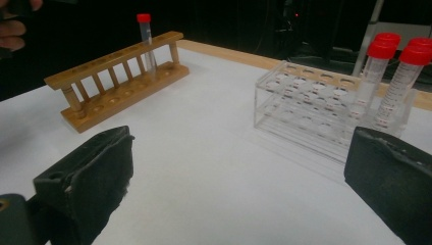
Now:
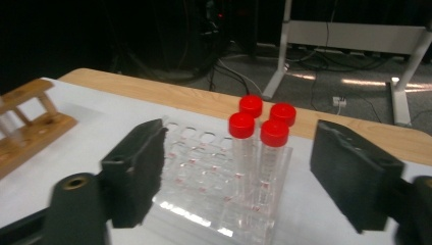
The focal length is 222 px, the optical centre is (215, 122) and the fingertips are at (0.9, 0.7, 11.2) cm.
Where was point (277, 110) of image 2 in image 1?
[418, 40]
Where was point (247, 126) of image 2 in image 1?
[390, 47]
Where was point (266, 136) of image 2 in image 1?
[410, 54]
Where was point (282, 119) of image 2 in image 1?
[425, 46]
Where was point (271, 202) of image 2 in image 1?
[399, 118]
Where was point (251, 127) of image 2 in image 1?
[392, 49]
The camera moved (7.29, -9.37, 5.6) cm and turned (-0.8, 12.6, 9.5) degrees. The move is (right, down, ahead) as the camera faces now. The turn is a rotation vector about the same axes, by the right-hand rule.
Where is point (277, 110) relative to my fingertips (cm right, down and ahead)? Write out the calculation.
In image 1: (418, 40)
Lens distortion: small
Without the rotation = (418, 40) rotated by (0.8, -12.6, -9.5) degrees = (330, 24)
Disparity in y = 24 - 110 = -86 px
Pixels from centre = 24 - 122 = -98 px
Depth = (focal length · move down - pixels from centre · move ahead) / disparity = (222 · (-9.37) - (-98) · 5.6) / (-86) = (-2080.14 - (-548.8)) / (-86) = -1531.34 / (-86) = 17.8 cm
Right of the camera = (x - centre x) · depth / focal length = (277 - 215) · 17.8 / 222 = 5.0 cm
Down from the camera = (y - centre y) · depth / focal length = (110 - 122) · 17.8 / 222 = -1.0 cm
From the fingertips = (right, down, depth) - fingertips = (5.0, -1.0, 17.8) - (0.9, 0.7, 11.2) = (4.1, -1.7, 6.6) cm
Between the fingers? no
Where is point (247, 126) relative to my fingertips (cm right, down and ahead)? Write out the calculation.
In image 1: (390, 47)
Lens distortion: small
Without the rotation = (390, 47) rotated by (0.8, -12.6, -9.5) degrees = (310, 32)
Disparity in y = 32 - 126 = -94 px
Pixels from centre = 32 - 122 = -90 px
Depth = (focal length · move down - pixels from centre · move ahead) / disparity = (222 · (-9.37) - (-90) · 5.6) / (-94) = (-2080.14 - (-504)) / (-94) = -1576.14 / (-94) = 16.8 cm
Right of the camera = (x - centre x) · depth / focal length = (247 - 215) · 16.8 / 222 = 2.4 cm
Down from the camera = (y - centre y) · depth / focal length = (126 - 122) · 16.8 / 222 = 0.3 cm
From the fingertips = (right, down, depth) - fingertips = (2.4, 0.3, 16.8) - (0.9, 0.7, 11.2) = (1.5, -0.4, 5.6) cm
Between the fingers? no
